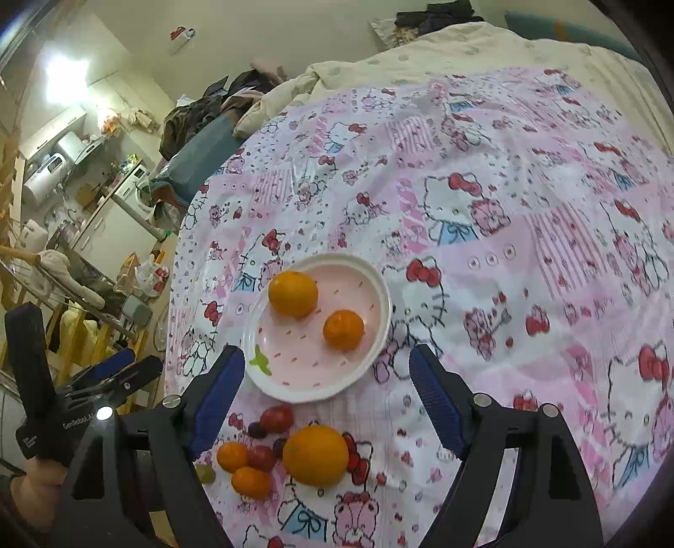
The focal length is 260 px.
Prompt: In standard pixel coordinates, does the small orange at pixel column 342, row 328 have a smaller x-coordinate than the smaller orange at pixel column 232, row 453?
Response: no

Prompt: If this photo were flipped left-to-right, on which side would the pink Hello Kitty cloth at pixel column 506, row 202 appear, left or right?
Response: left

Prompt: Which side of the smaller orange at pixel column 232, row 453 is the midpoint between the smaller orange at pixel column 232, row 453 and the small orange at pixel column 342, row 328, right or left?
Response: right

